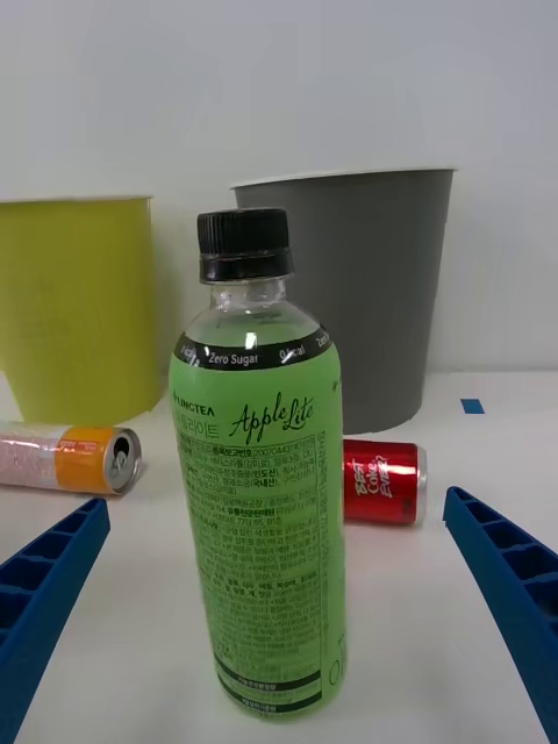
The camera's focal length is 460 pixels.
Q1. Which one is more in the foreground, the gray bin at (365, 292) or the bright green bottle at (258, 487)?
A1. Comparing the gray bin at (365, 292) with the bright green bottle at (258, 487), the nearer to the camera is the bright green bottle.

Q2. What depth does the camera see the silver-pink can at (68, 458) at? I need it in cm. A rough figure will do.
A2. The estimated depth of the silver-pink can at (68, 458) from the camera is 35cm.

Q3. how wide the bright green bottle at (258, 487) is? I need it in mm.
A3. Edge to edge, the bright green bottle at (258, 487) spans 58mm.

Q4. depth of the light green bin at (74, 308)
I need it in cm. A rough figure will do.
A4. The depth of the light green bin at (74, 308) is 42cm.

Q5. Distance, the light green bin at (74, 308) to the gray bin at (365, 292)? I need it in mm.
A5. Straight-line distance, the light green bin at (74, 308) to the gray bin at (365, 292): 266mm.

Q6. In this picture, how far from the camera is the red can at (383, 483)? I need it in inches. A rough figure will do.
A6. In this image, the depth of the red can at (383, 483) is roughly 11in.

